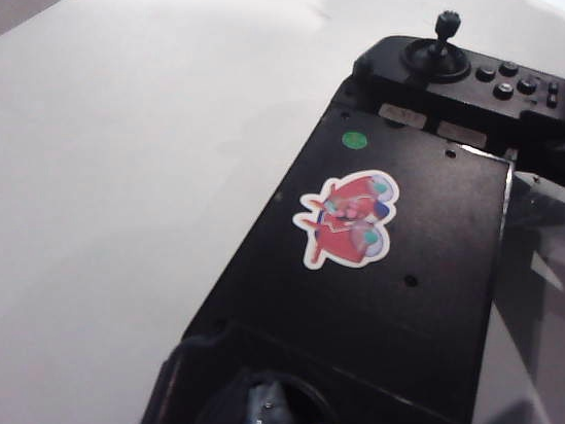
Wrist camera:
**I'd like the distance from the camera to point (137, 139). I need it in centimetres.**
Maybe 20.2 centimetres.

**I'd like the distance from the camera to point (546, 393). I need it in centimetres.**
Maybe 16.9 centimetres.

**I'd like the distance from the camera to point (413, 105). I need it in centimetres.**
Maybe 20.0 centimetres.

